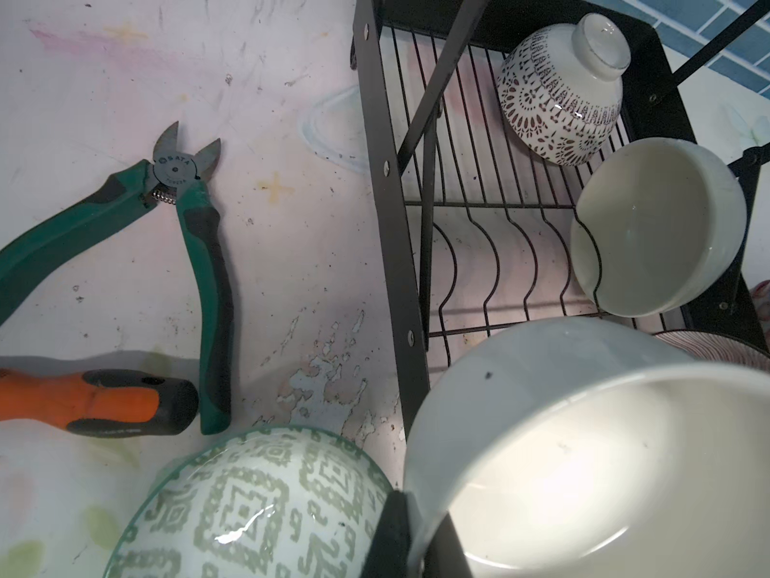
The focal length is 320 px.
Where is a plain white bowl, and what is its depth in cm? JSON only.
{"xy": [660, 207], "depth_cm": 21.9}
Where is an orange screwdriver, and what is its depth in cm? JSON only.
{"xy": [102, 402], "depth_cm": 14.9}
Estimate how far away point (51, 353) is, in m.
0.172
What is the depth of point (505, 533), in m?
0.120
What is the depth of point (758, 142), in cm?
46.4
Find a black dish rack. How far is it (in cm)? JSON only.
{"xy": [480, 191], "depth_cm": 28.2}
